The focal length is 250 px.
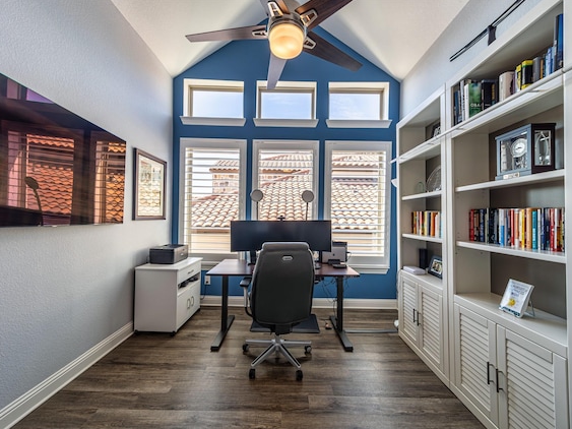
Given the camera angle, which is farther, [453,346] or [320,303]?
[320,303]

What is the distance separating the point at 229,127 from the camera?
3420mm

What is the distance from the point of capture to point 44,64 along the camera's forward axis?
162 cm

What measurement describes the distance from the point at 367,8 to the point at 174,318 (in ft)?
12.6

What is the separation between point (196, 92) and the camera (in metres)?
3.62

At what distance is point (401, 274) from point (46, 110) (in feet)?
10.4

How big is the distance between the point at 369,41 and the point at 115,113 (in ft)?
9.73

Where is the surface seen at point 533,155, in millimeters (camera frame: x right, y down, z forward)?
(1329, -319, 1351)

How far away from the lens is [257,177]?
3402 millimetres

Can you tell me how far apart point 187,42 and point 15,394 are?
11.6 ft

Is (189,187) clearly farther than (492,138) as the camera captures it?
Yes

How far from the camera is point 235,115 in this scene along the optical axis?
139 inches

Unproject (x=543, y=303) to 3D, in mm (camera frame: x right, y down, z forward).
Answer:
(1547, 536, 1516)

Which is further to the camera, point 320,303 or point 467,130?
point 320,303

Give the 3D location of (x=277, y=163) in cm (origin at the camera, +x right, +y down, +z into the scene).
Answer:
(-12, -70, 341)

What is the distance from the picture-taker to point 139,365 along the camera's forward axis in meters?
2.07

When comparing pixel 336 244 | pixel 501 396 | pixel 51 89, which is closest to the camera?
pixel 501 396

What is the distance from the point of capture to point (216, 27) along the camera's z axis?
2889mm

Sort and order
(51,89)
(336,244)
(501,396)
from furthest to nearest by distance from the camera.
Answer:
(336,244) → (51,89) → (501,396)

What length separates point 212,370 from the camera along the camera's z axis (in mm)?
2015

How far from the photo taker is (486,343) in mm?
1513

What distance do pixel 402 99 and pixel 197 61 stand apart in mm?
2820

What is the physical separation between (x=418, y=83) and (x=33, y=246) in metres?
3.87
